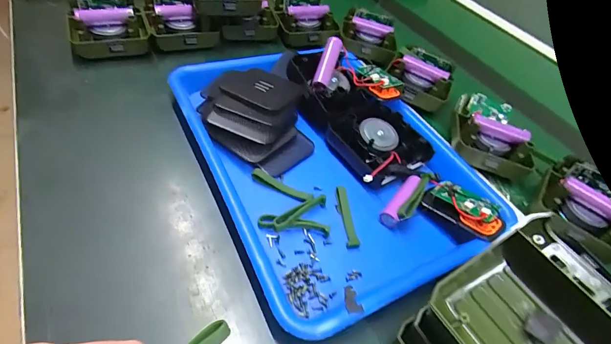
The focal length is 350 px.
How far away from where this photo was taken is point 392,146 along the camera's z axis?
377mm

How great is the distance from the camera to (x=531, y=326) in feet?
0.644

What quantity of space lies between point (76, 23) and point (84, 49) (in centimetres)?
3.6

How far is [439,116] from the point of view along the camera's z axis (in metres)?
0.468

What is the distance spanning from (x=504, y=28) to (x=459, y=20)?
57.9cm

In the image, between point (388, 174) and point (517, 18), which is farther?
point (517, 18)

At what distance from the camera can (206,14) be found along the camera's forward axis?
1.510ft

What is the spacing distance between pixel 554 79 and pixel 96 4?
1509 millimetres

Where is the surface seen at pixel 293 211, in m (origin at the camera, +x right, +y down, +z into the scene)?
(-0.011, 0.035, 0.309)

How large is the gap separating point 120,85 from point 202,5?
0.144 meters

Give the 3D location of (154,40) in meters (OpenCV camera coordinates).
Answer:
(-0.194, -0.170, 0.451)

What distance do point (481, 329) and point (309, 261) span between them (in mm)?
135

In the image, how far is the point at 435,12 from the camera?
1.307m

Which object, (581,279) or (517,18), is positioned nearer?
(581,279)

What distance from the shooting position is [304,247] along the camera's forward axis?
30.3 centimetres

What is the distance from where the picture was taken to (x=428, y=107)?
1.535 ft

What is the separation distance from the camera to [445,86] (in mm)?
469

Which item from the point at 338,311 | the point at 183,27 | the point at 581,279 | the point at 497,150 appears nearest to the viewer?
the point at 581,279

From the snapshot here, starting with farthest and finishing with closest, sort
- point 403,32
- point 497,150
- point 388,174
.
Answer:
point 403,32 > point 497,150 > point 388,174

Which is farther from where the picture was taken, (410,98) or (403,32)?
(403,32)

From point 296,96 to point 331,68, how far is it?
0.057 metres

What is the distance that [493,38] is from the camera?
52.59 inches

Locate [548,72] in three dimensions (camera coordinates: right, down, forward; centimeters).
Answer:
(93.0, -38.2, 133.8)
